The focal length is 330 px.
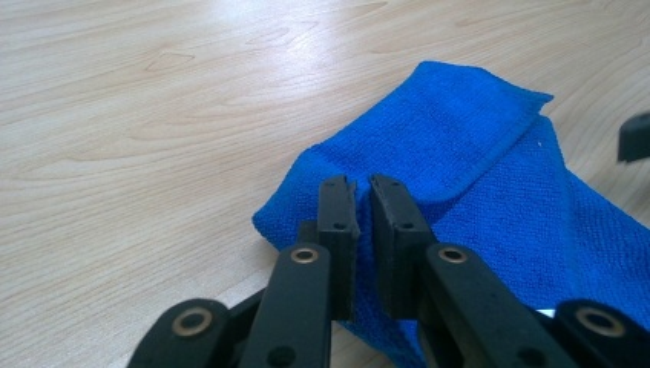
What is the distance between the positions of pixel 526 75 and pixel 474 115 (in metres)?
0.123

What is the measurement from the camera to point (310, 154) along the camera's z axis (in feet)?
0.454

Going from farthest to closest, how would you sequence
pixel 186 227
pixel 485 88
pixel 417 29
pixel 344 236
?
pixel 417 29, pixel 485 88, pixel 186 227, pixel 344 236

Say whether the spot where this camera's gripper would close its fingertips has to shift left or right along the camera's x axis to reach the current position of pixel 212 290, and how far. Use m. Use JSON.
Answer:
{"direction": "left", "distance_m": 0.058}

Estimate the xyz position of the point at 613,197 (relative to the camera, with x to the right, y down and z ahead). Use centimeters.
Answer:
(16.9, 0.8, 19.4)

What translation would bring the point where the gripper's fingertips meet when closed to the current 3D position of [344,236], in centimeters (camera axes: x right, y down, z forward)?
(-0.5, 0.5, -3.5)

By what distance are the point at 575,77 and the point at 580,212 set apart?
0.158m

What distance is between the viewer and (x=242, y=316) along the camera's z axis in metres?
0.064

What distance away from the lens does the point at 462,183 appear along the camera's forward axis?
146 mm

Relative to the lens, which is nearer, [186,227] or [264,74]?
[186,227]

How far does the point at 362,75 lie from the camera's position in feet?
0.751

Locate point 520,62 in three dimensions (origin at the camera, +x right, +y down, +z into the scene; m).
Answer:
(0.154, -0.096, 0.260)

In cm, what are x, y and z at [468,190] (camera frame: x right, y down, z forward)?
(6.4, 0.3, 14.9)

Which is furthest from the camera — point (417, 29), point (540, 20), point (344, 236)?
point (540, 20)

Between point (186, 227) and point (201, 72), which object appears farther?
point (201, 72)

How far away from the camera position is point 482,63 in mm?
253

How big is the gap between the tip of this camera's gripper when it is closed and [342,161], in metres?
0.032

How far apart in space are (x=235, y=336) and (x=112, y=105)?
184 mm

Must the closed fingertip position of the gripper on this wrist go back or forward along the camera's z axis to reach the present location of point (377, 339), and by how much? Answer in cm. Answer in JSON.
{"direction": "back", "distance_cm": 1.7}

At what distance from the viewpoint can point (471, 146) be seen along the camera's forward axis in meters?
0.165

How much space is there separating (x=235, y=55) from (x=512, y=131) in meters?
0.177

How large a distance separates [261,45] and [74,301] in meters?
0.187

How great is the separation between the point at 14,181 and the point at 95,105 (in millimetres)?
57

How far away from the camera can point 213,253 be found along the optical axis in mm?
150

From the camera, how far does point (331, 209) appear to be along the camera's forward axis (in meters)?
0.088

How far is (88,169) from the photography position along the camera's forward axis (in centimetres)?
16.6

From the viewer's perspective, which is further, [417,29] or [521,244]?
[417,29]
